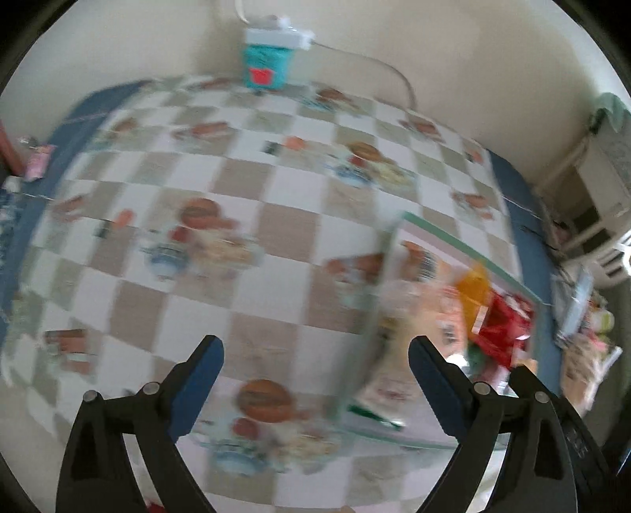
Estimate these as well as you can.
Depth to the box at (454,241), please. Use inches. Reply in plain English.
The box at (454,241) sits 10 in from the camera.
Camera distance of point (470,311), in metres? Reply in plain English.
From the lens, point (470,311) is about 0.19 m away.
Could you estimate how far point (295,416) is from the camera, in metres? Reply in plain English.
From the lens, point (295,416) is about 0.19 m away.
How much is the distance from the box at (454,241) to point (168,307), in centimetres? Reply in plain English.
Straight-line distance, the box at (454,241) to point (168,307): 32 cm.
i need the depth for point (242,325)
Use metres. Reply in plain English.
Point (242,325) lies at roughly 0.21 m from the camera.
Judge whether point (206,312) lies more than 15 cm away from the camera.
yes
